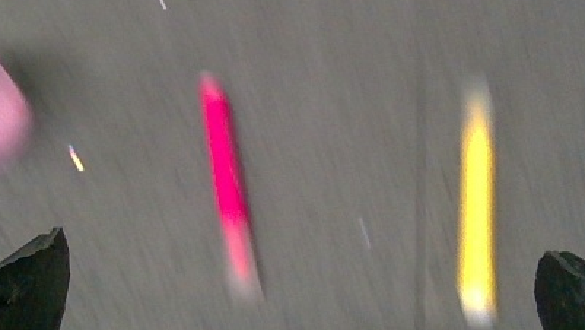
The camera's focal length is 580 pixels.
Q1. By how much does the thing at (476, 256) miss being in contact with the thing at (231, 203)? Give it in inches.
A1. Approx. 3 inches.

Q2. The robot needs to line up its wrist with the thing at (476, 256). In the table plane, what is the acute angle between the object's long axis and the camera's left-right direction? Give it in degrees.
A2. Approx. 83 degrees.

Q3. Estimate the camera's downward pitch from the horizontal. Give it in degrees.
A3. Approx. 65 degrees.

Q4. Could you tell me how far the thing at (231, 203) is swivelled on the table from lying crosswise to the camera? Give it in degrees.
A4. Approx. 78 degrees.

